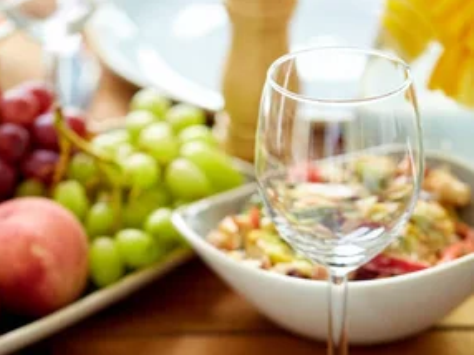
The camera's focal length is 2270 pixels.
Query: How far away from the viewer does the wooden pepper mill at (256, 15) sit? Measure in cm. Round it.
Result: Roughly 134 centimetres from the viewpoint.
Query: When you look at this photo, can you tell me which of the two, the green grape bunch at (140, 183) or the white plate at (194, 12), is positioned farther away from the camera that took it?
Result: The white plate is deeper.
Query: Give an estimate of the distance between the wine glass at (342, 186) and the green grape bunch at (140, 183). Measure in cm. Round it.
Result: roughly 17 centimetres
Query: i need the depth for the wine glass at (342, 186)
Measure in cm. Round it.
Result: Approximately 114 centimetres.
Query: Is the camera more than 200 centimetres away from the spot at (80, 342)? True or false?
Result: false
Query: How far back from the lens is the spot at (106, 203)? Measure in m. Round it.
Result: I'd say 1.29 metres.
